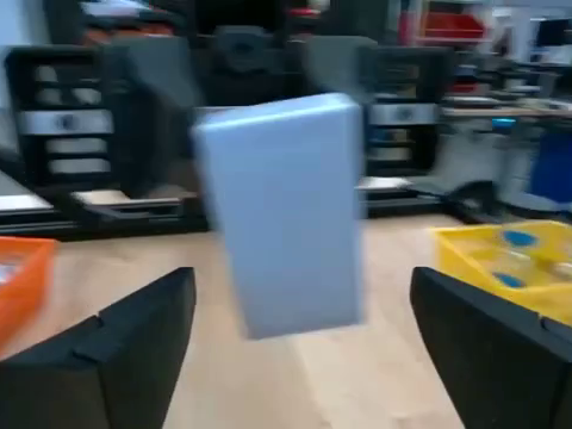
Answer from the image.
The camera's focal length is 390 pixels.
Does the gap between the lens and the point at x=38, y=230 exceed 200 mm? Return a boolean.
True
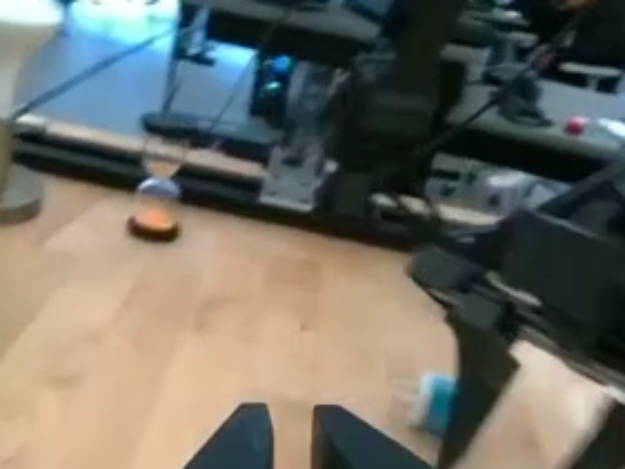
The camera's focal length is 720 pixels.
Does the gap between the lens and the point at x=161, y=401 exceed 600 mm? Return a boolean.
False
